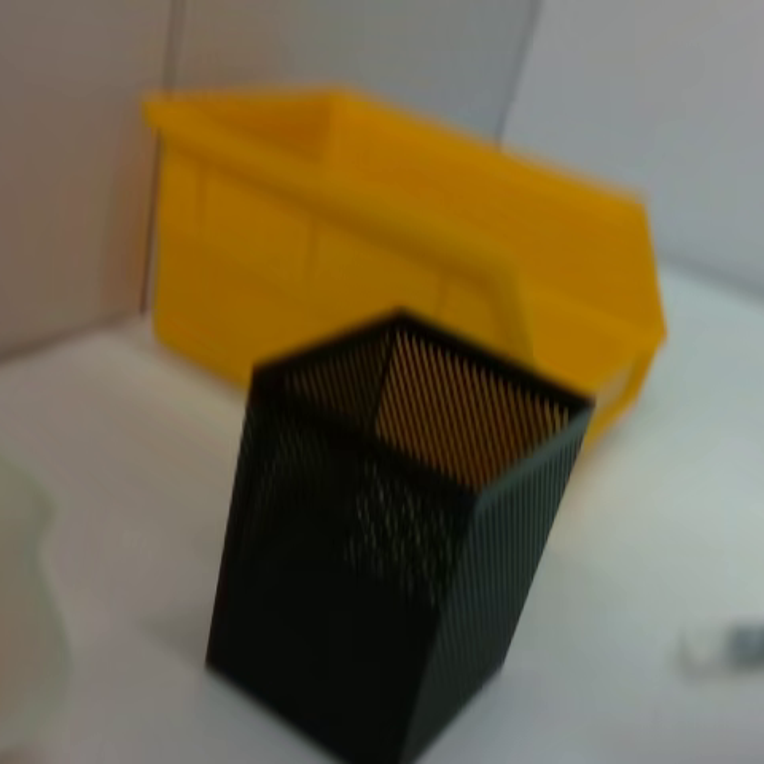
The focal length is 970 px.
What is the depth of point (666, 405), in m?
0.566
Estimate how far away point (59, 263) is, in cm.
41.8
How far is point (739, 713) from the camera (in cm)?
34.9
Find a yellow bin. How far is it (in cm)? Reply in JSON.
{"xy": [320, 210], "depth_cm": 38.8}
